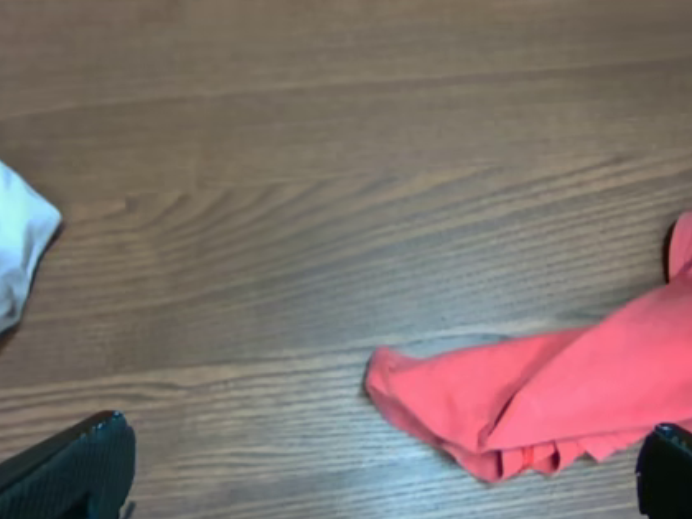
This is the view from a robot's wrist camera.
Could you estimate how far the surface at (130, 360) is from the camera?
It's about 32.4 centimeters away.

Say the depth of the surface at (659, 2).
47.5 centimeters or so.

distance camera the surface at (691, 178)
Roughly 38.4 centimeters from the viewpoint.

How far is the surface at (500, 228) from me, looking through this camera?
About 36.5 centimeters.

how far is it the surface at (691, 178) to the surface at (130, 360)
It comes to 41.0 centimeters.

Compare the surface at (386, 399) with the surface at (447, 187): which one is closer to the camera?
The nearer one is the surface at (386, 399).

